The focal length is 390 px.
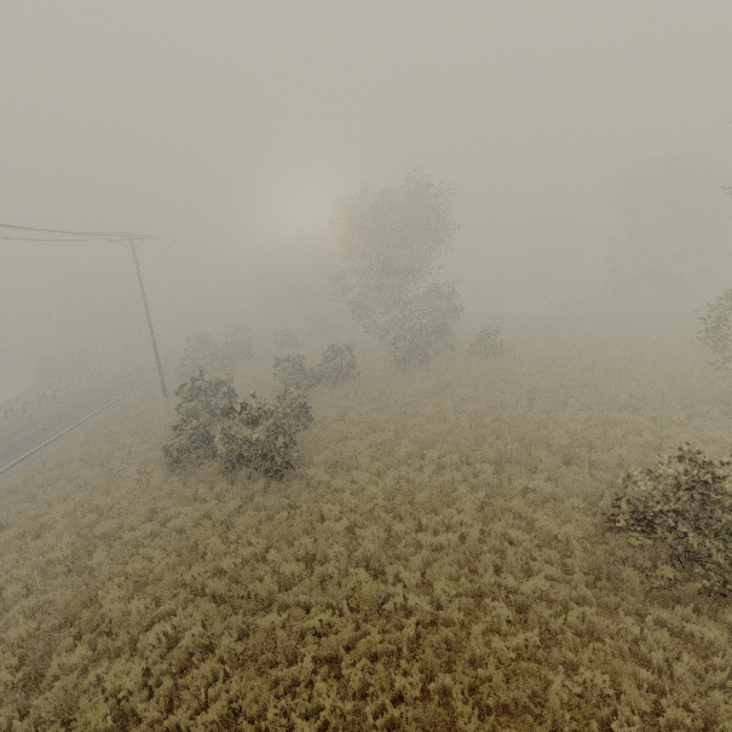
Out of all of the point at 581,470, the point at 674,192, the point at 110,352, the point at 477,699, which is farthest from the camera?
the point at 110,352

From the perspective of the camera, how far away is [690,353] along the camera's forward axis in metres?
22.4

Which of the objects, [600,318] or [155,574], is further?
[600,318]

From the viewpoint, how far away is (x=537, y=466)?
13.6 metres

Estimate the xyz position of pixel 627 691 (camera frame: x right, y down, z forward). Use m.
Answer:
(4.15, 5.18, 6.20)

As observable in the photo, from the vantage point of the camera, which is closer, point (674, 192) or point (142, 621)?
point (142, 621)

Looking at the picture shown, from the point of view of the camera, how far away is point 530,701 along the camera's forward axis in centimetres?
639

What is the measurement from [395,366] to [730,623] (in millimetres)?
22736

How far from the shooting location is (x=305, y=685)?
736 centimetres

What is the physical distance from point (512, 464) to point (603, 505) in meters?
3.32

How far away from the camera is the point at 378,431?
1765cm

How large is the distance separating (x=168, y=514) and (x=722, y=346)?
23090 mm

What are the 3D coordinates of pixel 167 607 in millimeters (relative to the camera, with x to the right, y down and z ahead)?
(-4880, 5950, 9388)

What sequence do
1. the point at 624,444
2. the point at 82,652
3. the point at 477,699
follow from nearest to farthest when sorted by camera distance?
the point at 477,699, the point at 82,652, the point at 624,444

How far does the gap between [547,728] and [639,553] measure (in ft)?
15.6

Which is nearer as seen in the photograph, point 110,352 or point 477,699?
point 477,699

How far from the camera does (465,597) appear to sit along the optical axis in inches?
331

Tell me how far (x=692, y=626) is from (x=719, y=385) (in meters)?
15.4

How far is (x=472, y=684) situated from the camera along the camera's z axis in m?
6.90

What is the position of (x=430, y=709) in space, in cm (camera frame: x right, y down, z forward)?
(108, 582, 654)

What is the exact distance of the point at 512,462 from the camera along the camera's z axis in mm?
13654
